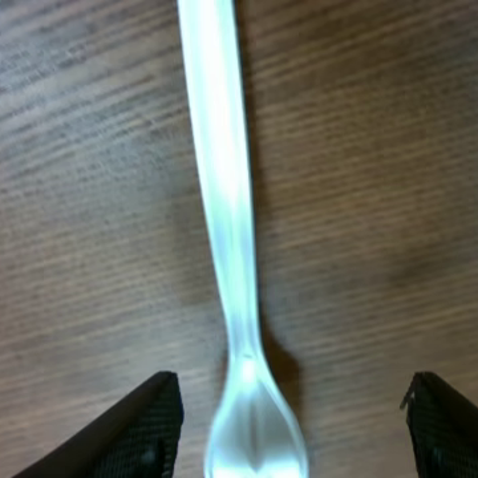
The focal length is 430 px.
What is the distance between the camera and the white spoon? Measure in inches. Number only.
4.4
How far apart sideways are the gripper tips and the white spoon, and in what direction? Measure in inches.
0.4 left
